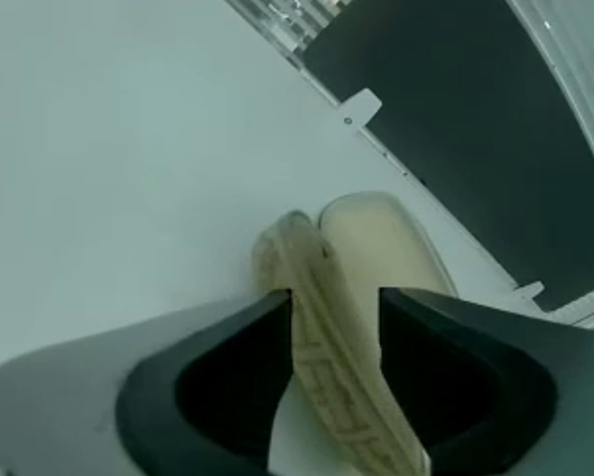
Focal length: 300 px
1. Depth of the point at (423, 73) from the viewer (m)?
approximately 0.302 metres
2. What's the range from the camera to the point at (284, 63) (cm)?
approximately 34.1 centimetres
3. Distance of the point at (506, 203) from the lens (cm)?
approximately 41.3 centimetres
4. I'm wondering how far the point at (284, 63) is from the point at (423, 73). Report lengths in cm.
approximately 18.3 centimetres
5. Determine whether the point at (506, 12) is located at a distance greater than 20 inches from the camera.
no
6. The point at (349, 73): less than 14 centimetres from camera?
no
